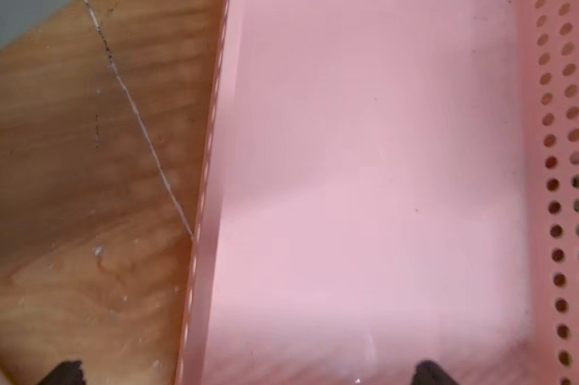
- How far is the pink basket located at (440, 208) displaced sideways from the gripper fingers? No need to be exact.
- 13 centimeters to the right
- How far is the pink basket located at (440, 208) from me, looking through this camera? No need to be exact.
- 24 centimeters
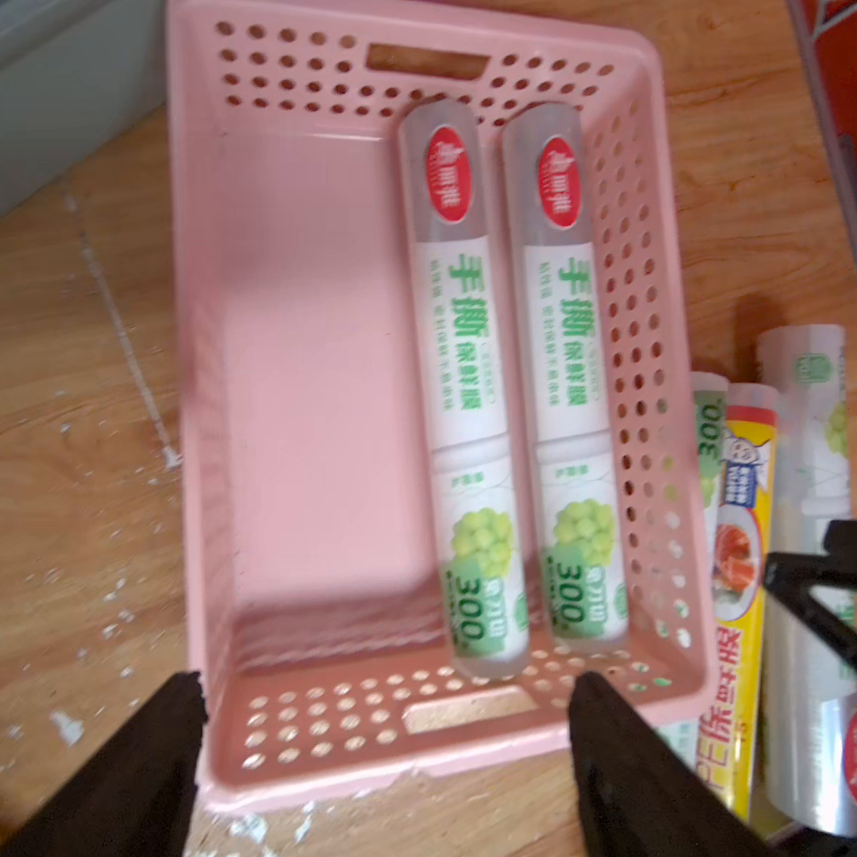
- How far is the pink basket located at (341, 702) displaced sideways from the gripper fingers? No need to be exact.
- 2 centimeters to the left
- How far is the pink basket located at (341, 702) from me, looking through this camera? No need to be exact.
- 25 centimeters
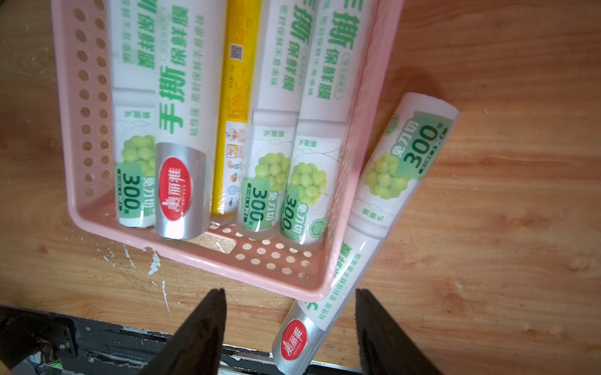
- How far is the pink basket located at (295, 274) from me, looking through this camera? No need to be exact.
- 19 centimeters
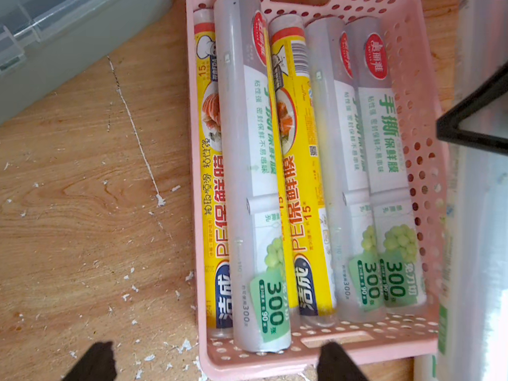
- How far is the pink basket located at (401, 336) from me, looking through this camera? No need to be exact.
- 29 centimeters
